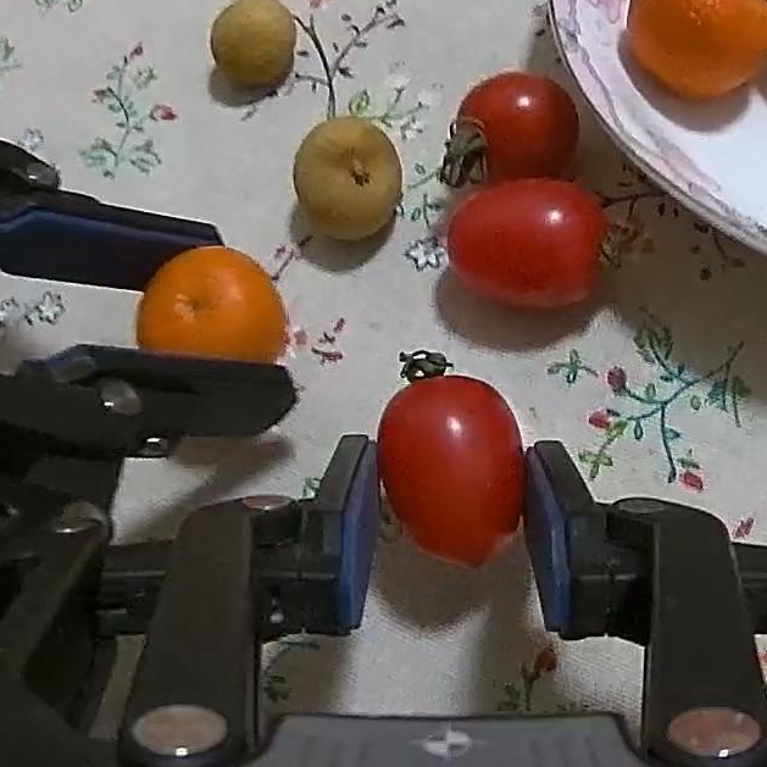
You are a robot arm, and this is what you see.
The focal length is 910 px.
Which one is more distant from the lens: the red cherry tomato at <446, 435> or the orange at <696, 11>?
The orange
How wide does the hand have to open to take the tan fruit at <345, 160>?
Roughly 26mm
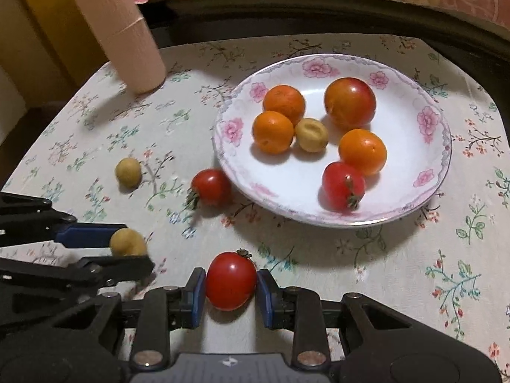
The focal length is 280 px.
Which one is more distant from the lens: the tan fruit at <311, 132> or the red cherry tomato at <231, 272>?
The tan fruit
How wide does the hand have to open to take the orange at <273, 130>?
Roughly 31mm
